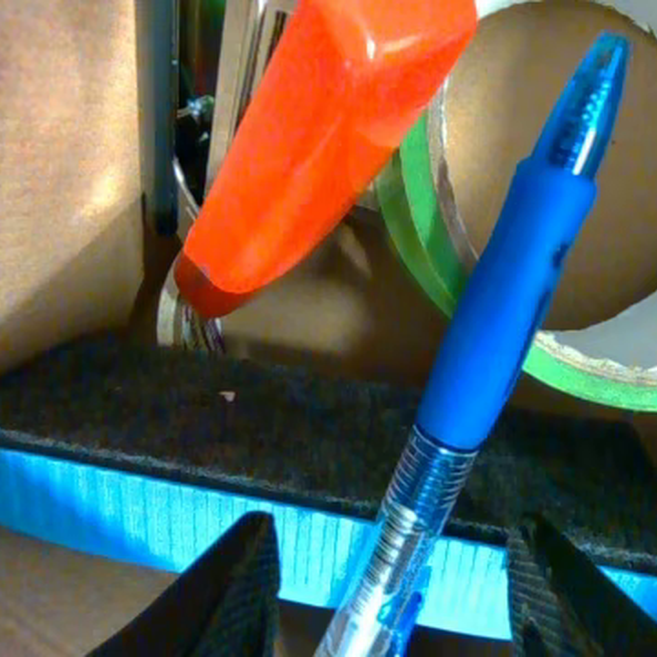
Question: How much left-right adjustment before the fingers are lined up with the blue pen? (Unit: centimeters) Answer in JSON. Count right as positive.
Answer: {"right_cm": 1.4}

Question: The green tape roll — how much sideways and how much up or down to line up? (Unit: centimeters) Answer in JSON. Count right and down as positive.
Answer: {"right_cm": 3.5, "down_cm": -2.2}

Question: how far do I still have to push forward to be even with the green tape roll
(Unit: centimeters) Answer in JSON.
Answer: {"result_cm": 1.1}

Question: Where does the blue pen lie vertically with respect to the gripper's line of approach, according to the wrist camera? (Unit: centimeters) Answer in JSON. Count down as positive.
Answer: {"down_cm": -3.9}

